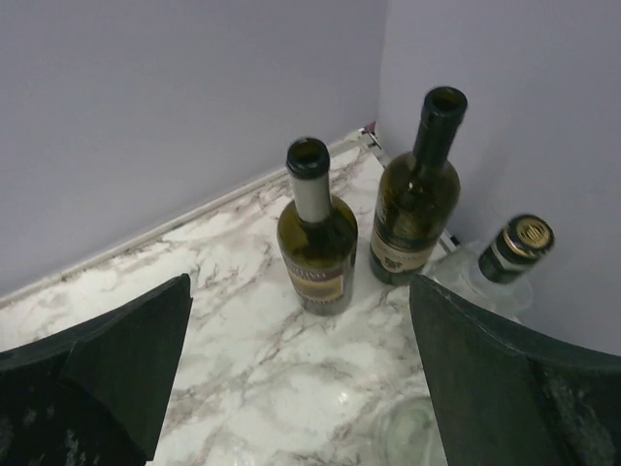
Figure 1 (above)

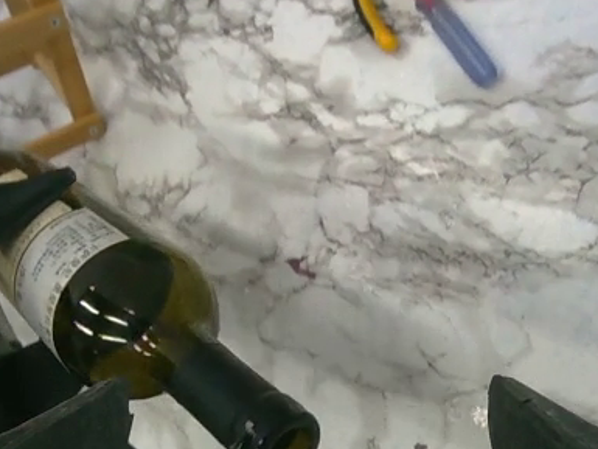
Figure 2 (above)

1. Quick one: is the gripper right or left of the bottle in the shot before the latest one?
left
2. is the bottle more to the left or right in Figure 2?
left
